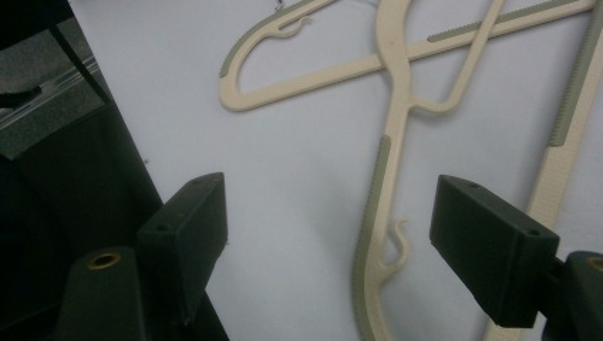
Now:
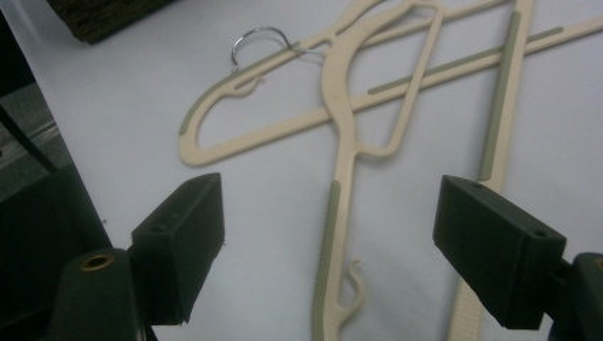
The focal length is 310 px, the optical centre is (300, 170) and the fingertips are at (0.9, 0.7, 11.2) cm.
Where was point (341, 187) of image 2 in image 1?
[392, 143]
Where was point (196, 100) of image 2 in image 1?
[238, 40]
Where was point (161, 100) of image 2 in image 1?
[201, 39]
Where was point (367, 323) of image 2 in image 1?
[410, 282]
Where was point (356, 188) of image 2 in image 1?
[407, 145]
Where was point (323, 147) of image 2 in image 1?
[374, 97]
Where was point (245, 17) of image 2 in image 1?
out of view
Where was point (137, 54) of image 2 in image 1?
out of view
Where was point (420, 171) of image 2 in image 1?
[480, 130]
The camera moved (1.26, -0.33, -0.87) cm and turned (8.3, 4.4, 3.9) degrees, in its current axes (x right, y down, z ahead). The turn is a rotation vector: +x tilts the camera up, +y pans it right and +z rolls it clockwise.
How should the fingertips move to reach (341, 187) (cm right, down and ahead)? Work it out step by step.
Match in image 1: (392, 143)
Lens distortion: small
With the camera's turn undone = (392, 143) rotated by (-8.3, -4.4, -3.9) degrees = (366, 183)
Disparity in x = 366 − 341 = 25 px
Pixels from centre = 366 − 300 = 66 px
Depth = (focal length × move right − pixels from centre × move ahead) / disparity = (310 × 1.26 − 66 × (-0.87)) / 25 = (390.6 − (-57.42)) / 25 = 448.02 / 25 = 17.9 cm
Right of the camera = (x − centre x) × depth / focal length = (341 − 300) × 17.9 / 310 = 2.4 cm
Down from the camera = (y − centre y) × depth / focal length = (187 − 170) × 17.9 / 310 = 1.0 cm
Offset = (right, down, depth) − fingertips = (2.4, 1.0, 17.9) − (0.9, 0.7, 11.2) = (1.5, 0.3, 6.7) cm
Between the fingers? no
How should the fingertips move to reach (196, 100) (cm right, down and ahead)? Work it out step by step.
Match in image 1: (238, 40)
Lens distortion: small
With the camera's turn undone = (238, 40) rotated by (-8.3, -4.4, -3.9) degrees = (209, 93)
Disparity in x = 209 − 196 = 13 px
Pixels from centre = 209 − 300 = -91 px
Depth = (focal length × move right − pixels from centre × move ahead) / disparity = (310 × 1.26 − (-91) × (-0.87)) / 13 = (390.6 − 79.17) / 13 = 311.43 / 13 = 24.0 cm
Right of the camera = (x − centre x) × depth / focal length = (196 − 300) × 24.0 / 310 = -8.1 cm
Down from the camera = (y − centre y) × depth / focal length = (100 − 170) × 24.0 / 310 = -5.4 cm
Offset = (right, down, depth) − fingertips = (-8.1, -5.4, 24.0) − (0.9, 0.7, 11.2) = (-9.0, -6.1, 12.8) cm
Between the fingers? no
